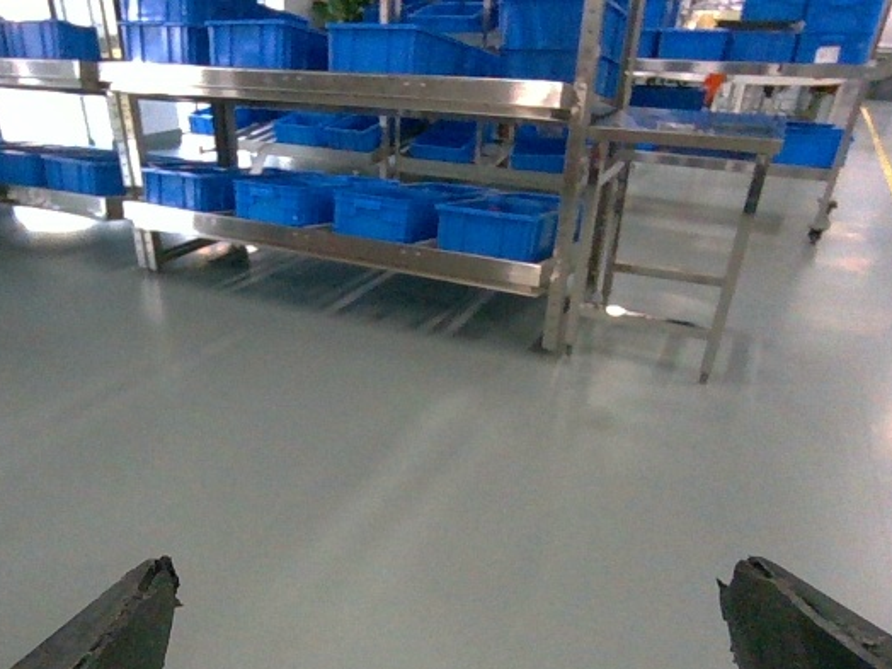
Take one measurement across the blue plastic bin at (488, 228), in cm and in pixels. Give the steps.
Real size ~ 39.3 cm
Edge pixels: (440, 228), (555, 228)
Apparent size = 555 - 440 = 115 px
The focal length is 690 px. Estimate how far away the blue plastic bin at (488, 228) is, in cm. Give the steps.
Distance from the camera = focal length * real size / apparent size = 690 * 39.3 / 115 = 235.8 cm
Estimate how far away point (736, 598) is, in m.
0.098
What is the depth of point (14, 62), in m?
2.940
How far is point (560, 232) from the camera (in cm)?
228.1
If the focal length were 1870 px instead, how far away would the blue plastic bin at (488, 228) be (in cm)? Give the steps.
Distance from the camera = focal length * real size / apparent size = 1870 * 39.3 / 115 = 639.1 cm
